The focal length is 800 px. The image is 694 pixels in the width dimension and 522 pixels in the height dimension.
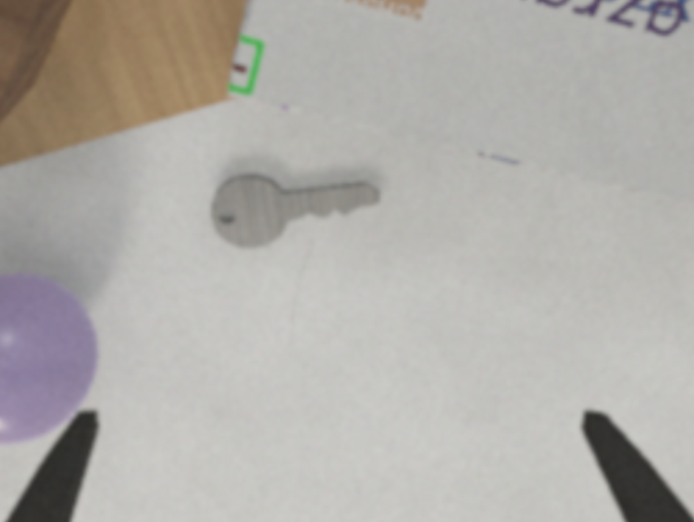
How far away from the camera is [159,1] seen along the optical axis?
0.17 meters

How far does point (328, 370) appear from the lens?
0.731 ft

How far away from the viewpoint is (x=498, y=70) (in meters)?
0.16

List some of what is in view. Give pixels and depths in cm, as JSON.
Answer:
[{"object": "key", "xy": [278, 206], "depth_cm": 19.3}, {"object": "ball", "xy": [9, 359], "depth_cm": 17.0}]

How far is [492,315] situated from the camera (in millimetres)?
218

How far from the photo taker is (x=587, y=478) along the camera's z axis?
0.25 meters
